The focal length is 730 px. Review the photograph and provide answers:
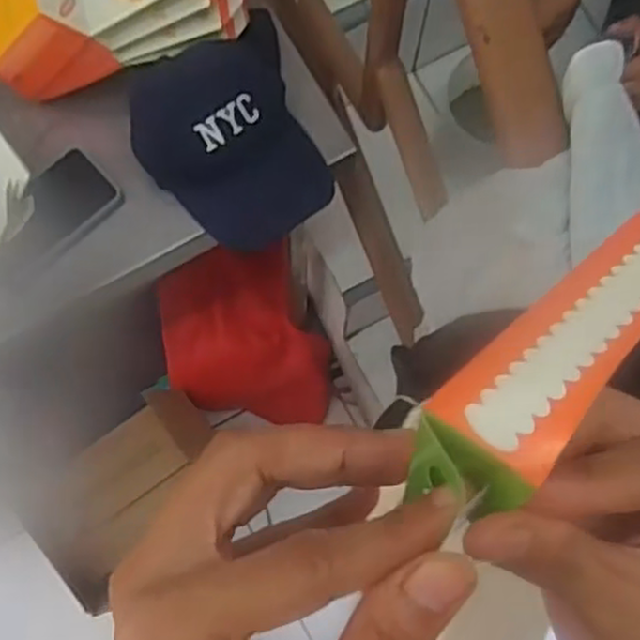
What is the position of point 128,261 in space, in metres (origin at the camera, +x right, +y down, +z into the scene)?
(-0.205, -0.057, 0.789)

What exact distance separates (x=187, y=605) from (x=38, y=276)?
2.167 ft

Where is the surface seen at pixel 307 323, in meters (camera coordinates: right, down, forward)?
(-0.025, 0.015, 1.351)

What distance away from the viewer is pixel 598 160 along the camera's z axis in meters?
0.524

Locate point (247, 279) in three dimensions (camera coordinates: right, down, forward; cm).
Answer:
(-12.8, -6.2, 129.4)

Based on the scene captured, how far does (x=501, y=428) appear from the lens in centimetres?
18.1

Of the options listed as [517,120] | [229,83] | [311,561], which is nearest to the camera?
[311,561]

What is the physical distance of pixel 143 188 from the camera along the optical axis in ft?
2.561

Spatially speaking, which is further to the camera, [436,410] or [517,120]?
[517,120]

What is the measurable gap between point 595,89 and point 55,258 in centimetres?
52.7

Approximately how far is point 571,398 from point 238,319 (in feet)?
3.779

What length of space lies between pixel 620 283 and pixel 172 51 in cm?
64.9

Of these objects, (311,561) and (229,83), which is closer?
(311,561)

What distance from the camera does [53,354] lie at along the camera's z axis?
30.78 inches

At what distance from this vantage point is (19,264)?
0.753m

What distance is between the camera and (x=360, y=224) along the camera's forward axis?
104.1cm

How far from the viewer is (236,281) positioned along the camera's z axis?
4.232 ft

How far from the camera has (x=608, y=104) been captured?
530 millimetres

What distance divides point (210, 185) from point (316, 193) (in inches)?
4.14

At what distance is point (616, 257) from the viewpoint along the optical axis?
219 mm

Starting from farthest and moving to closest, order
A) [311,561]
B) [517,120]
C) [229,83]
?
[229,83] > [517,120] > [311,561]
